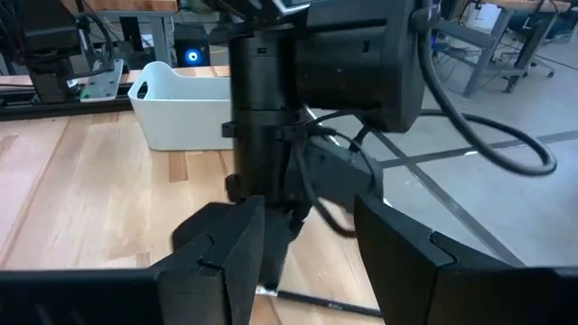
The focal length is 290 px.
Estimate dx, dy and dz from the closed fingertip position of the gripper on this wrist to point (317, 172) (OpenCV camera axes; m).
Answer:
(0.009, -0.011, 0.098)

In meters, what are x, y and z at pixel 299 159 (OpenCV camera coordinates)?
(0.007, -0.002, 0.200)

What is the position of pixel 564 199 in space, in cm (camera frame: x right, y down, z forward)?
(164.8, 22.3, 173.6)

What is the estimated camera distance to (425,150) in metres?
2.07

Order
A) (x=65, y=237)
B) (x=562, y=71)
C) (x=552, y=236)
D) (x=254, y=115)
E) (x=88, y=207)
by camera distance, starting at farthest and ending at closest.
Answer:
(x=562, y=71)
(x=552, y=236)
(x=88, y=207)
(x=65, y=237)
(x=254, y=115)

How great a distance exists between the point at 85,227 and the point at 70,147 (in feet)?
0.54

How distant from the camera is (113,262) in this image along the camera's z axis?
0.27 metres

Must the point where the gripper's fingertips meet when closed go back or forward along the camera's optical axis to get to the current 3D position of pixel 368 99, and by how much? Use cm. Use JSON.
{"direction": "forward", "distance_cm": 4.4}

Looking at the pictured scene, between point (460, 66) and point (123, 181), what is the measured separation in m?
3.47

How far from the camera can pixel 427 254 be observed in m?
0.06

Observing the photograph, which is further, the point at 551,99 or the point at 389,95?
the point at 551,99

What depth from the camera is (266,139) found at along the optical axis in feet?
0.63

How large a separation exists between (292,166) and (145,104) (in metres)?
0.25

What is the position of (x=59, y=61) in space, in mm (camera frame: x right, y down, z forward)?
(-344, -151, 434)

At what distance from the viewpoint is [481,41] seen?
2606 millimetres

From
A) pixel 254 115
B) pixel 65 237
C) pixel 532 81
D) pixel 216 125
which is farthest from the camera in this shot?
pixel 532 81

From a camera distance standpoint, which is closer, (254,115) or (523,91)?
(254,115)

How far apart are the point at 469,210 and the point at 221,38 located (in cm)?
177.5

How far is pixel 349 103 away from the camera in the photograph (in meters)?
0.16

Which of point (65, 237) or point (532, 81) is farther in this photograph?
point (532, 81)

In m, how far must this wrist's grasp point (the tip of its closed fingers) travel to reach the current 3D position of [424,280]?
0.05

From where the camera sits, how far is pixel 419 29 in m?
0.15

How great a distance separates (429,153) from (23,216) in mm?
2147

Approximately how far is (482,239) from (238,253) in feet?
5.65

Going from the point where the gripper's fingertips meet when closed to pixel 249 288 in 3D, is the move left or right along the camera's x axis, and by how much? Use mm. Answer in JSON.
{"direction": "left", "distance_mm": 22}

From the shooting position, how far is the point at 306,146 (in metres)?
0.20

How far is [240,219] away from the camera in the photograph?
8.2cm
